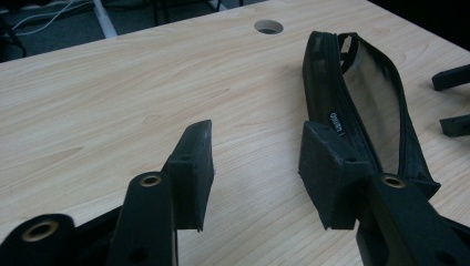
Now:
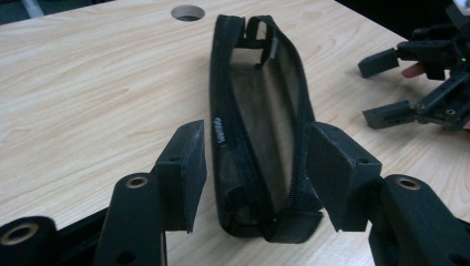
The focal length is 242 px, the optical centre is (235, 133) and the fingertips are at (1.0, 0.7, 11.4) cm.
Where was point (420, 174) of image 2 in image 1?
out of view
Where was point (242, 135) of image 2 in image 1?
[358, 126]
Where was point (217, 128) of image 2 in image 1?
[334, 120]
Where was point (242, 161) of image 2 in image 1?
[360, 145]
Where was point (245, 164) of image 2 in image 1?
[363, 148]
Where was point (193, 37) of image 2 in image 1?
[277, 47]
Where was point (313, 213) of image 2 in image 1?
[428, 182]
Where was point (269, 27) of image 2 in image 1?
[355, 42]
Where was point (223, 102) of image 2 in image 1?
[336, 99]
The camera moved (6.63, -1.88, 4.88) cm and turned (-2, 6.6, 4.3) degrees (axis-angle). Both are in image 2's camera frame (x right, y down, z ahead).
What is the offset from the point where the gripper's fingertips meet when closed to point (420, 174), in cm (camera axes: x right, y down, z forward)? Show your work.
Same point in image 1: out of view, so can't triangulate
Depth ≈ 22.2 cm
Right of the camera ≈ 17.3 cm
Down from the camera ≈ 3.8 cm
Offset = (right, down, depth) − fingertips = (17.3, 3.8, 22.2) − (1.0, 0.7, 11.4) = (16.3, 3.1, 10.8) cm
If I closed now, would that point be between the fingertips? no
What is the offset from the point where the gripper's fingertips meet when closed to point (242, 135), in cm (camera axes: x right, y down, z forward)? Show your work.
Same point in image 1: (358, 126)
Lens distortion: small
Corrected for the turn = (358, 126) rotated by (2, -6.6, -4.3) degrees = (324, 110)
Shift in x = 324 − 242 = 82 px
Pixels from centre = 324 − 235 = 89 px
Depth = (focal length × move right − pixels from centre × move ahead) / shift = (242 × 6.63 − 89 × 4.88) / 82 = (1604.46 − 434.32) / 82 = 1170.14 / 82 = 14.3 cm
Right of the camera = (x − centre x) × depth / focal length = (242 − 235) × 14.3 / 242 = 0.4 cm
Down from the camera = (y − centre y) × depth / focal length = (135 − 133) × 14.3 / 242 = 0.1 cm
Offset = (right, down, depth) − fingertips = (0.4, 0.1, 14.3) − (1.0, 0.7, 11.4) = (-0.6, -0.6, 2.9) cm
If I closed now, would that point be between the fingertips? no
